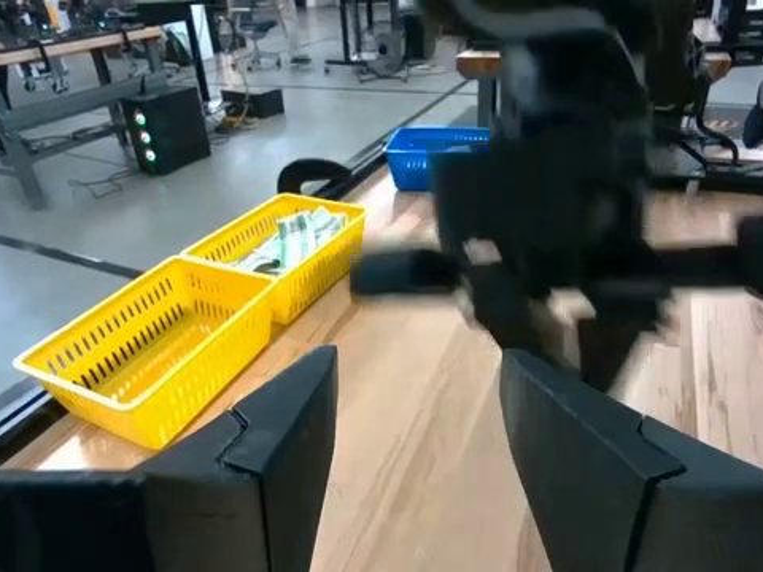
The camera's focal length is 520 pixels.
Query: For a two-finger grasp, how wide is the yellow bin @ (140, 363)?
[A] 6 inches
[B] 3 inches
[C] 2 inches
Result: [A] 6 inches
